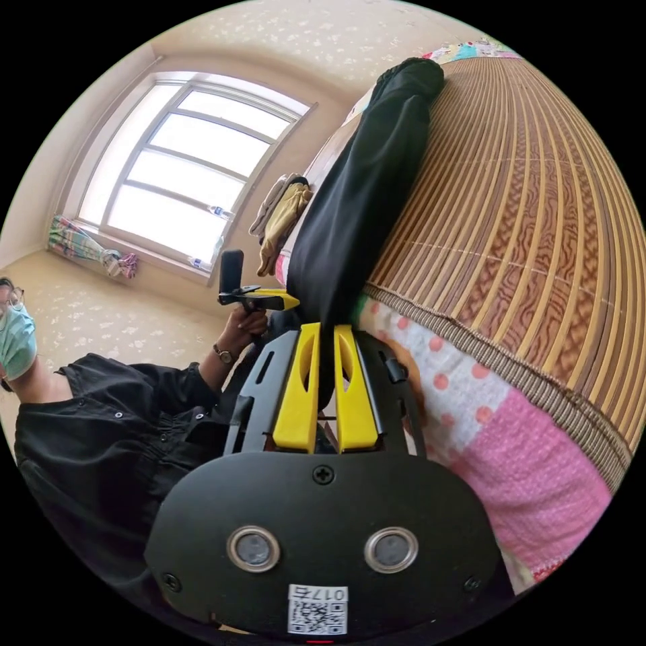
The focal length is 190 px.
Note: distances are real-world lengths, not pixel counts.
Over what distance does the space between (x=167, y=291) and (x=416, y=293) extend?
72.89 inches

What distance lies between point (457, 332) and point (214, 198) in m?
1.913

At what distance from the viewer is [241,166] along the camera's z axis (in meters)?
1.188

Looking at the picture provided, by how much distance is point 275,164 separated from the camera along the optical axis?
1126 mm

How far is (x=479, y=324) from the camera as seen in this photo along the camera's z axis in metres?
0.073

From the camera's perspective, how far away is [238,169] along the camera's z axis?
1.192m

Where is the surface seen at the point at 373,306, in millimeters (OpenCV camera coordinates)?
(40, -18, 140)

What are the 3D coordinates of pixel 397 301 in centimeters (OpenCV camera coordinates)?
(5.1, -1.9, 12.1)

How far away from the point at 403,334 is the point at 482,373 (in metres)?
0.055

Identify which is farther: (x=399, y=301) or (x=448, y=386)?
(x=399, y=301)

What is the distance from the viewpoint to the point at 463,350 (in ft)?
0.254

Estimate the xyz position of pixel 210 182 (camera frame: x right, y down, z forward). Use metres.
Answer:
(-0.961, -1.278, 1.170)

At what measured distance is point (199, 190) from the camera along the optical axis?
116.8cm

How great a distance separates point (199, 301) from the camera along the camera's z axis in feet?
4.766

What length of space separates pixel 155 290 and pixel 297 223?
157.0 centimetres

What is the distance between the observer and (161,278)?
4.037 feet

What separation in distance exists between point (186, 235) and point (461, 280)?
76.34 inches

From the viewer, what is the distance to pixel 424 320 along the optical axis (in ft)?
0.330

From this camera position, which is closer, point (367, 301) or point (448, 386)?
point (448, 386)

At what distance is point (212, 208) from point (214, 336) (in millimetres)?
1078
